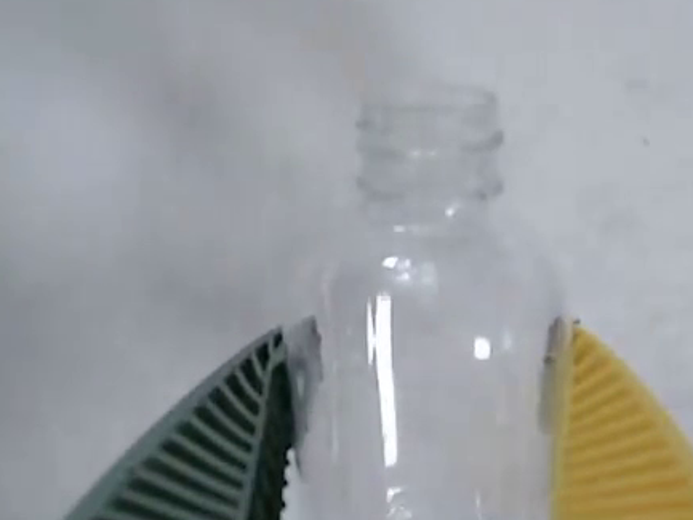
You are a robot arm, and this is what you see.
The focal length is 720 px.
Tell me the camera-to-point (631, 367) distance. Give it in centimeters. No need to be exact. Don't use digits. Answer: Seventeen centimetres
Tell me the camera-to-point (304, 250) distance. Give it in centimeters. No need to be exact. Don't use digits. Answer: Sixteen centimetres
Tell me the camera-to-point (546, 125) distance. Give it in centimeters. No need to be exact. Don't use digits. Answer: Fourteen centimetres
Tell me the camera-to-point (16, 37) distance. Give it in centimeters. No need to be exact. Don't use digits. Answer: Fourteen centimetres
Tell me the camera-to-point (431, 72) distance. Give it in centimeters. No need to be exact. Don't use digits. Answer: Fourteen centimetres
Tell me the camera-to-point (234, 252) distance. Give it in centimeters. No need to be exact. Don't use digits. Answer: Sixteen centimetres
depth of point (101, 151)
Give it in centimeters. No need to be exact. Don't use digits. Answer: Fifteen centimetres
